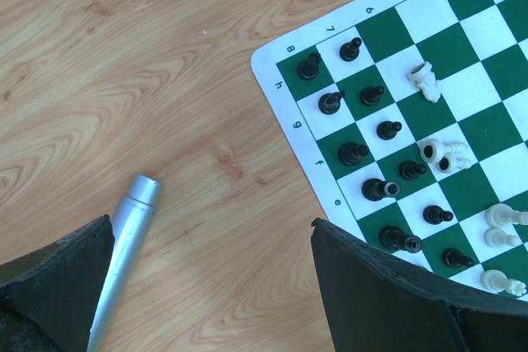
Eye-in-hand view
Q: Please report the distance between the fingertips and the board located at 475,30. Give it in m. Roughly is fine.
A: 0.30
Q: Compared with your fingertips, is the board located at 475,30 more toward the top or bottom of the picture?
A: top
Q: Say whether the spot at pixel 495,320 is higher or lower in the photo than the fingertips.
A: lower
